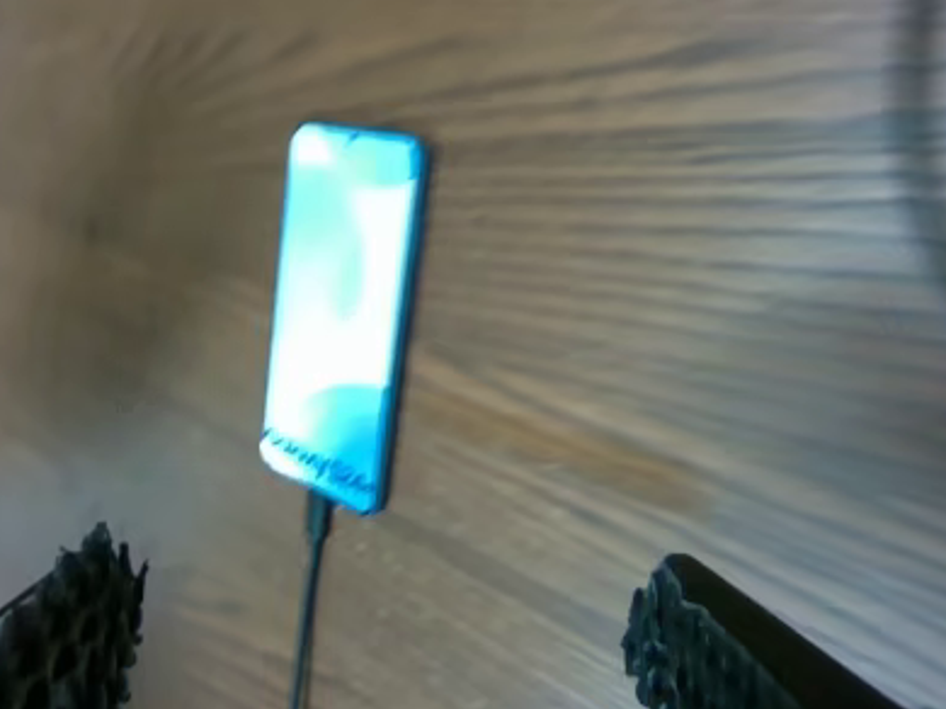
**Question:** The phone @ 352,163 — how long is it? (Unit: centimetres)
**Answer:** Approximately 15.7 cm

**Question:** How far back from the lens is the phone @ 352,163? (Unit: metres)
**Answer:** Approximately 0.322 m

